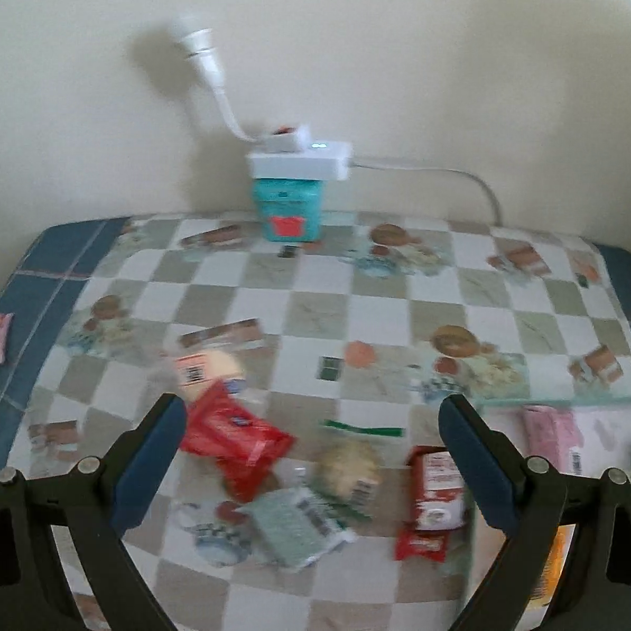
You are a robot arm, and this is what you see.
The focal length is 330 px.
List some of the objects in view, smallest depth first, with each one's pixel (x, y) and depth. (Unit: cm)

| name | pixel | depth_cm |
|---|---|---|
| red snack package | [432, 546] | 18.6 |
| pink snack package | [553, 434] | 20.7 |
| red snack package | [437, 485] | 21.0 |
| red snack package | [219, 426] | 23.5 |
| white lamp socket | [206, 63] | 26.5 |
| white power strip | [322, 160] | 32.7 |
| teal box | [289, 210] | 37.2 |

